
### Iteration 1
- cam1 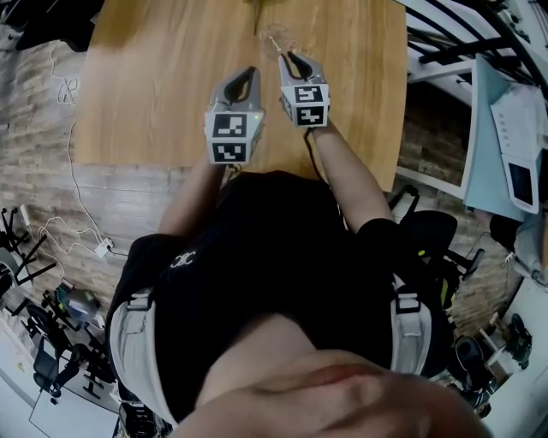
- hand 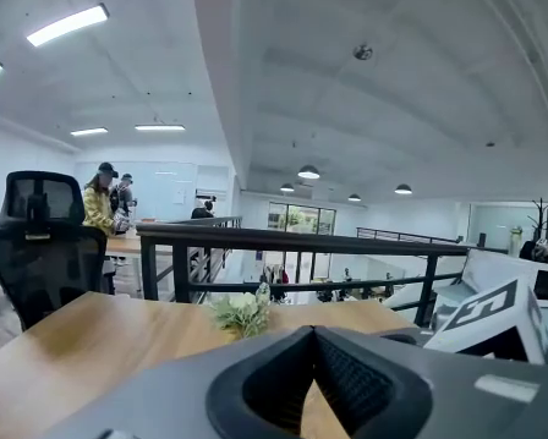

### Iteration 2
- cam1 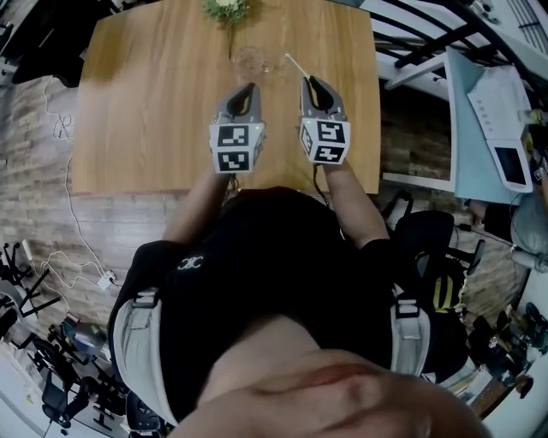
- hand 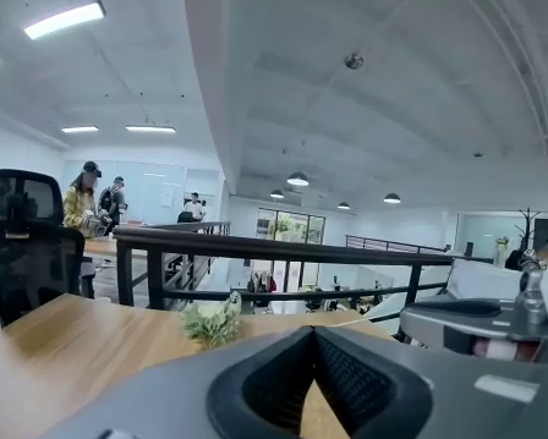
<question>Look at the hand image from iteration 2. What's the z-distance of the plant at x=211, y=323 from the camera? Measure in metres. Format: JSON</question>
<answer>{"answer_m": 0.47}</answer>
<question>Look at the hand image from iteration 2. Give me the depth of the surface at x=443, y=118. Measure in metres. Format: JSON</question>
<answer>{"answer_m": 2.56}</answer>
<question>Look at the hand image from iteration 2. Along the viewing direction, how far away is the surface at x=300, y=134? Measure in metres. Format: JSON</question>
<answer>{"answer_m": 4.94}</answer>
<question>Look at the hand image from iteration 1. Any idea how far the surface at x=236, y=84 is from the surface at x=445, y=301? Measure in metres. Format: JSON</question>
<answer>{"answer_m": 2.34}</answer>
